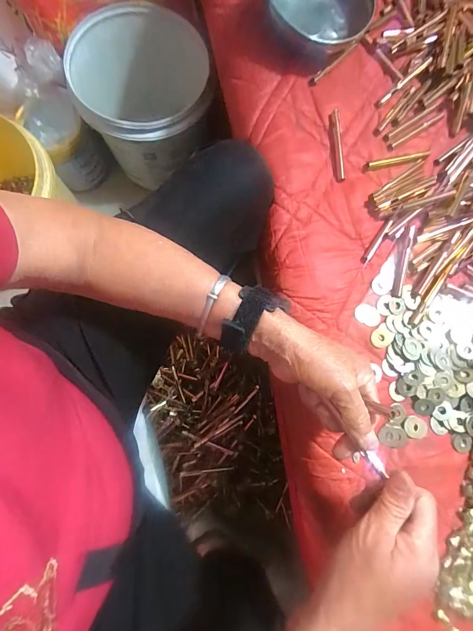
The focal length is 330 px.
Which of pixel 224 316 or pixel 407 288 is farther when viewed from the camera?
pixel 407 288

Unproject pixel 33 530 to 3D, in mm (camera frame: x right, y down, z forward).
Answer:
(-134, 143, 237)

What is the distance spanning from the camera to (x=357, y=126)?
39.9 centimetres

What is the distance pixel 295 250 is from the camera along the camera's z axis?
373mm

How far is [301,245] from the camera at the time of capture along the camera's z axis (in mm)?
374

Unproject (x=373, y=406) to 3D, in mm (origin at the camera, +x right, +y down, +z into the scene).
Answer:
(117, 75, 275)

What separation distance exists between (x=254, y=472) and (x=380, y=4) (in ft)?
2.584

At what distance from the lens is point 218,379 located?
64.5 centimetres

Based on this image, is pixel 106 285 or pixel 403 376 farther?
pixel 403 376

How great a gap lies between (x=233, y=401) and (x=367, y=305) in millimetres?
336

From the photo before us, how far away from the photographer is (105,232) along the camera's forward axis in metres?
0.292

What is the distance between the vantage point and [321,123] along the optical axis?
39.1cm

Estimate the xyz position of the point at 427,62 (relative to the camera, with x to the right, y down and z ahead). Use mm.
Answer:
(248, -329, 392)

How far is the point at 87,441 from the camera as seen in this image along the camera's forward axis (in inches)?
12.17

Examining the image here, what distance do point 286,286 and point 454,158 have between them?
10.95 inches

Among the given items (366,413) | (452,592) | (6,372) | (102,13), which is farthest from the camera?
(102,13)

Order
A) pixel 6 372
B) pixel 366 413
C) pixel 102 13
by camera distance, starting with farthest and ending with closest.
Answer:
pixel 102 13 → pixel 366 413 → pixel 6 372

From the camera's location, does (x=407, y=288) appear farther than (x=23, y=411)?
Yes

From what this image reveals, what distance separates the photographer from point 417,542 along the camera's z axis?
0.777ft

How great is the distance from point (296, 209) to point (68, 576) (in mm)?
402

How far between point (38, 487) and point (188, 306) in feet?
0.554

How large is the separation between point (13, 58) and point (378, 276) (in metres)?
0.890

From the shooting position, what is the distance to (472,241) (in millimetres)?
376
